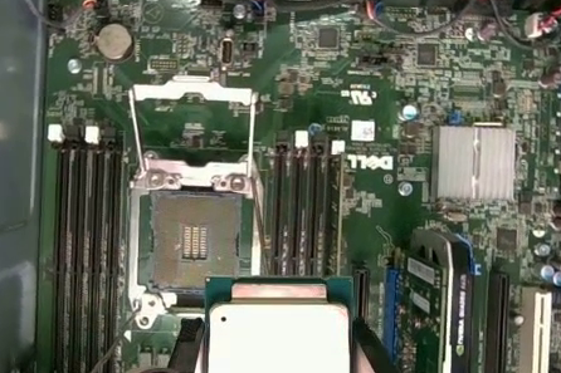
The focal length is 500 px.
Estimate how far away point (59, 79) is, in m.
0.288
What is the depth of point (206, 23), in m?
0.289
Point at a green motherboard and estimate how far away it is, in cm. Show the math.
Pixel: (341, 135)
Opposite edges: (43, 186), (552, 211)
Apparent size = √((552 - 43)² + (211 - 186)²) = 510 px
Real size ≈ 29.7 cm
Depth = focal length × real size / apparent size = 500 × 29.7 / 510 = 29.1 cm
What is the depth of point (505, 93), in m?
0.288
